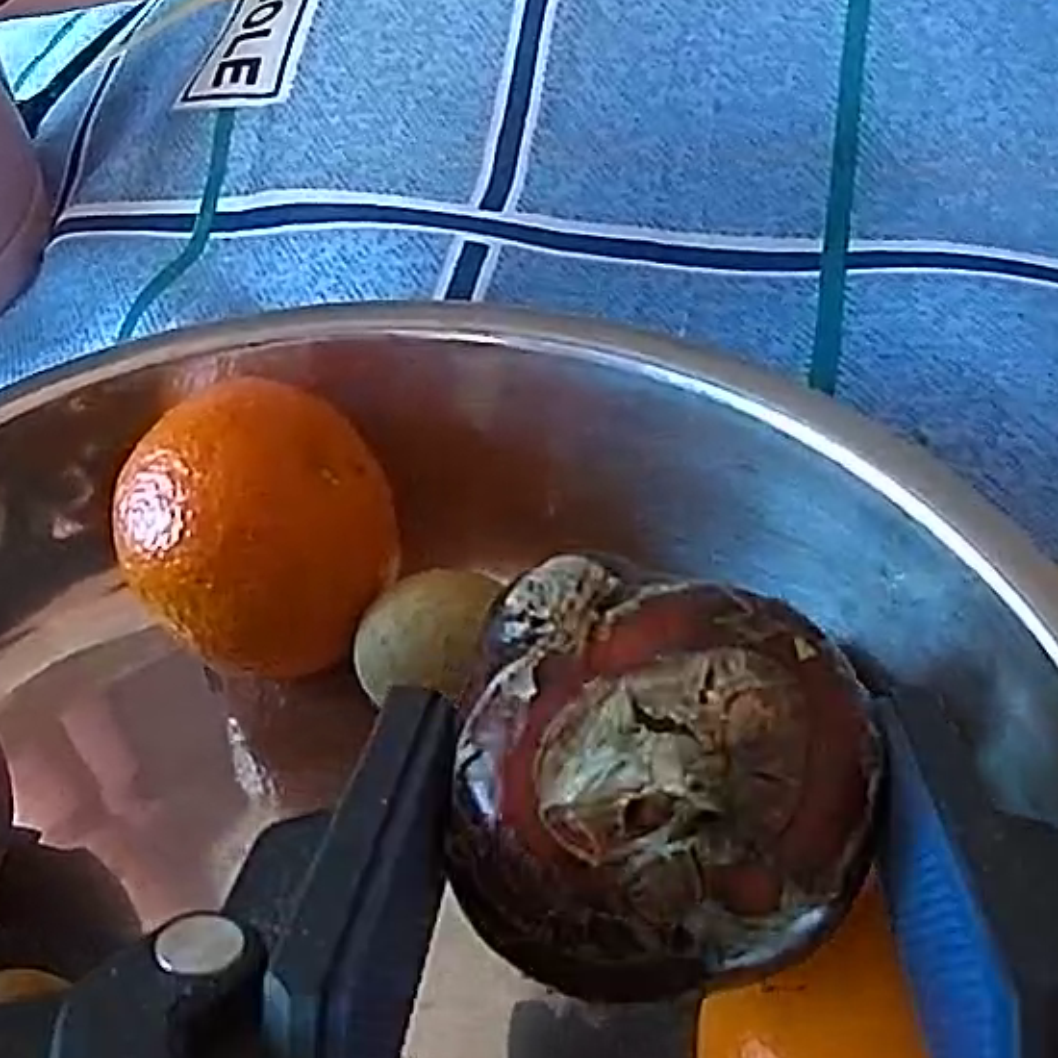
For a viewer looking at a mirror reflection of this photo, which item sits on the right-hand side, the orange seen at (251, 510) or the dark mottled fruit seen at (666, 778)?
the orange
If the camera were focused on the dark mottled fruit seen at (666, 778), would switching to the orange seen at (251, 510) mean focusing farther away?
yes
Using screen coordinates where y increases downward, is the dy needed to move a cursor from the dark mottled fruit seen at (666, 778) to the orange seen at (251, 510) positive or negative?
negative
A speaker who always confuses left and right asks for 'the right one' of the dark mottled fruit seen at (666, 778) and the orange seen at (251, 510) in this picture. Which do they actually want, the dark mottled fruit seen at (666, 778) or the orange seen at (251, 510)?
the orange
